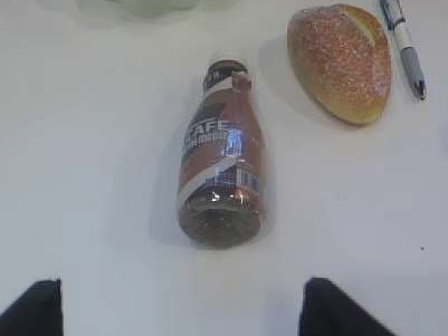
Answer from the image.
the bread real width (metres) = 0.070
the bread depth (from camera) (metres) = 0.401
